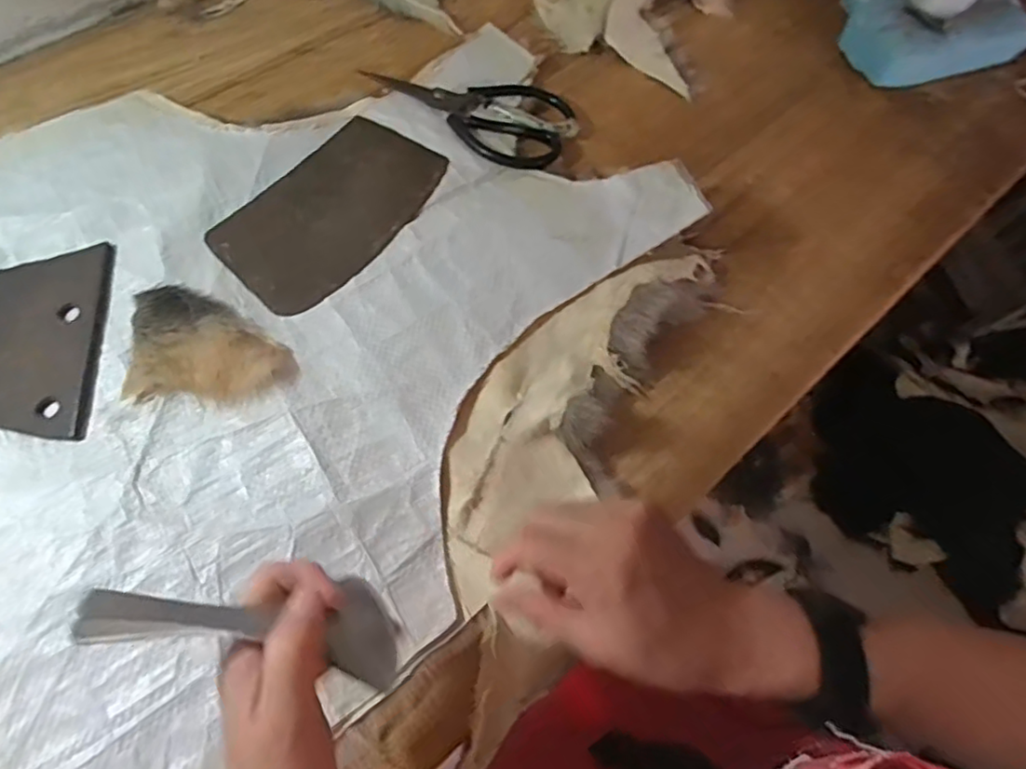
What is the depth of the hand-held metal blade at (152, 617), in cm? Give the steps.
Edge pixels: (84, 594), (397, 643)
Actual span across the line of sight ≈ 14.7 cm
Span in the image = √((397 - 84)² + (643 - 594)²) = 317 px
Focal length ≈ 630 px
Distance from the camera = focal length · actual span / span in the image = 630 · 14.7 / 317 = 29.2 cm
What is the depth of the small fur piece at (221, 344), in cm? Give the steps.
Edge pixels: (127, 366), (299, 367)
Actual span across the line of sight ≈ 13.3 cm
Span in the image = √((299 - 127)² + (367 - 366)²) = 172 px
Distance from the camera = focal length · actual span / span in the image = 630 · 13.3 / 172 = 48.7 cm
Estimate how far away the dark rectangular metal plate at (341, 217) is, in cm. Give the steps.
Edge pixels: (245, 287), (426, 147)
Actual span across the line of sight ≈ 20.5 cm
Span in the image = √((426 - 245)² + (287 - 147)²) = 229 px
Distance from the camera = focal length · actual span / span in the image = 630 · 20.5 / 229 = 56.4 cm
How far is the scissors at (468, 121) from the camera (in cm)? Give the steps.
Edge pixels: (371, 80), (561, 96)
Actual span across the line of sight ≈ 18.8 cm
Span in the image = √((561 - 371)² + (96 - 80)²) = 191 px
Distance from the camera = focal length · actual span / span in the image = 630 · 18.8 / 191 = 62.0 cm
